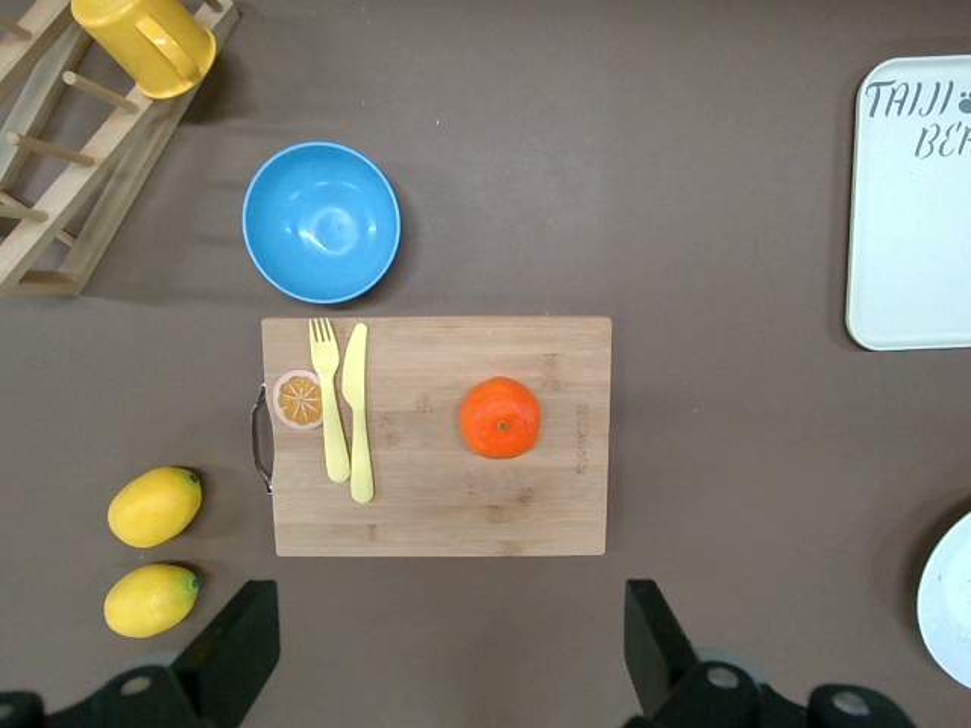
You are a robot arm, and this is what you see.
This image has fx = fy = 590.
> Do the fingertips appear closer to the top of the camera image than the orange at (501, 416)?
No.
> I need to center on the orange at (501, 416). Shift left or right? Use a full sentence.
Compared with the jaws, the orange at (501, 416) is off to the right.
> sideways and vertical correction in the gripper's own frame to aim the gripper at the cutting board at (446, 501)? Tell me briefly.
It's 1.3 inches left and 4.0 inches down.
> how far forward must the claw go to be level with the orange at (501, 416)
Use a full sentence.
In the gripper's forward direction, the gap from the tips to the orange at (501, 416) measures 13.3 inches.
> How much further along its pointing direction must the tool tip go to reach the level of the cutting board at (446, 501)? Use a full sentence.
Only counting the approach direction, the cutting board at (446, 501) is forward of the fingertip plane by 15.9 inches.
